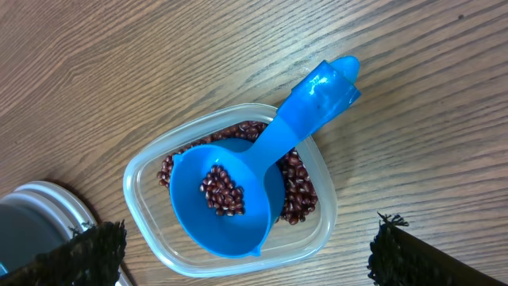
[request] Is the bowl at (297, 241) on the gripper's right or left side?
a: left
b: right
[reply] b
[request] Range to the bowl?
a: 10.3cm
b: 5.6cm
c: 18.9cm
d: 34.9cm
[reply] c
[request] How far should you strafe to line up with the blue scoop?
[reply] left by 1.8cm
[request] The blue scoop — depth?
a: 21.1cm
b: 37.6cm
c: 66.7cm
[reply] a
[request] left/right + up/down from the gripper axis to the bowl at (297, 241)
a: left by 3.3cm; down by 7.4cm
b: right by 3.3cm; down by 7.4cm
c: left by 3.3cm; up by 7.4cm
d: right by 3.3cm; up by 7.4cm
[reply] b
